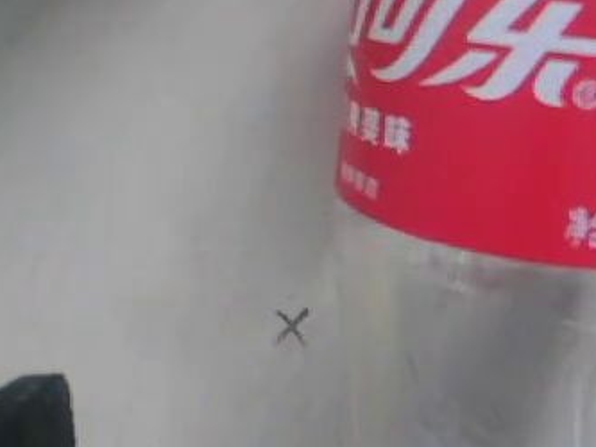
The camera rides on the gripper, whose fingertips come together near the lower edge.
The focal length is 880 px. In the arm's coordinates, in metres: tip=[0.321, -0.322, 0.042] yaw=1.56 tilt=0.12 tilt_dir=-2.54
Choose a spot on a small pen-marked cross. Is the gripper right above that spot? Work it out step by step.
Small pen-marked cross: pixel (292, 328)
Spot straight below the gripper: (414, 297)
Gap right in the picture ≈ -0.025 m
Gap up in the picture ≈ -0.008 m
Picture right, in the arm's axes = (cos(yaw), sin(yaw)) = (cos(1.56), sin(1.56)) = (0.011, 1.000)
Picture up, in the arm's axes = (-sin(yaw), cos(yaw)) = (-1.000, 0.011)
Move = gap right × picture right + gap up × picture up = -0.025 × (0.011, 1.000) + (-0.008) × (-1.000, 0.011) = (0.008, -0.025) m
Target = tip + move = (0.321, -0.322) + (0.008, -0.025) = (0.329, -0.347) m
Length of the move = √(0.008² + (-0.025)²) = 0.026 m
Lined up (within 0.02 m)? 0.026 ≥ 0.02, so no
